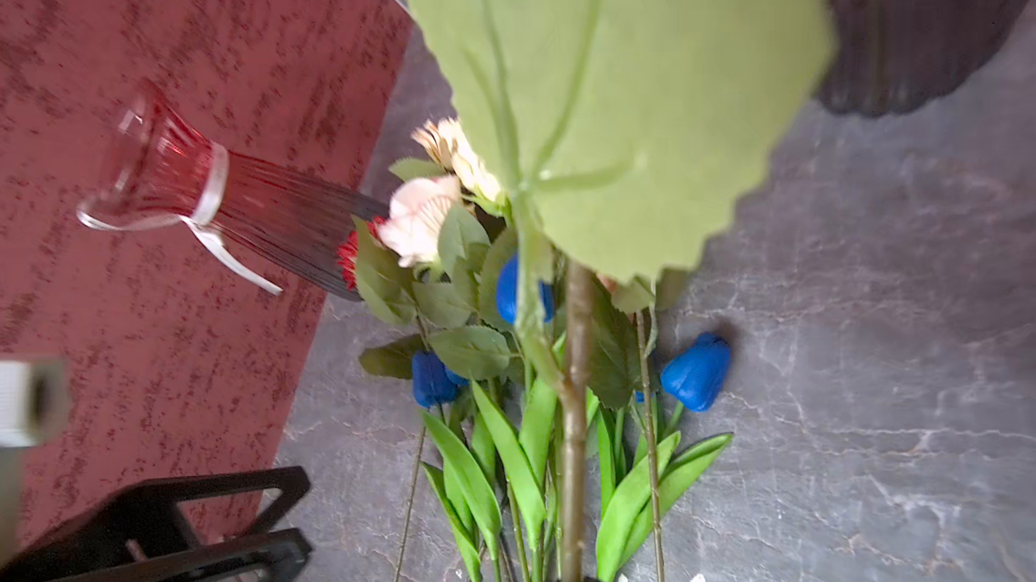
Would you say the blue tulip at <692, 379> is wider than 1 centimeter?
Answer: yes
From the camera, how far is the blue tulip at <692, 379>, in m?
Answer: 0.251 meters
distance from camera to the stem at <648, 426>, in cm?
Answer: 25.6 centimeters
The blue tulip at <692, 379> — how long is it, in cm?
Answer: 4.1 centimeters
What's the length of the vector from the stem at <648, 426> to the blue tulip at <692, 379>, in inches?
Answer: 1.4 inches
